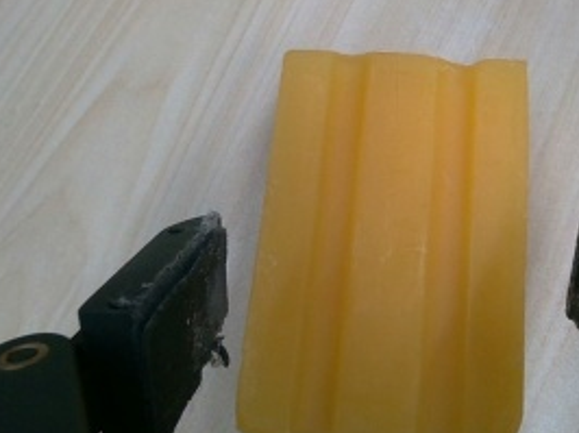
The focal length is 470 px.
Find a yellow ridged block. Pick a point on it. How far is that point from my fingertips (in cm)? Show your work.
Where the fingertips would meet: pixel (397, 244), depth ≈ 11.4 cm
Yellow ridged block: pixel (390, 249), depth ≈ 12.2 cm
Ahead = object depth − fingertip depth = 12.2 − 11.4 = 0.8 cm
Right of the fingertips ≈ -0.1 cm
Down from the fingertips ≈ 0.2 cm
Distance = √(ahead² + right² + down²) = √(0.8² + (-0.1)² + 0.2²) = 0.8 cm
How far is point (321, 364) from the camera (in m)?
0.117
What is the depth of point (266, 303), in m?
0.120
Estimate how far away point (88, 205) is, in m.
0.164
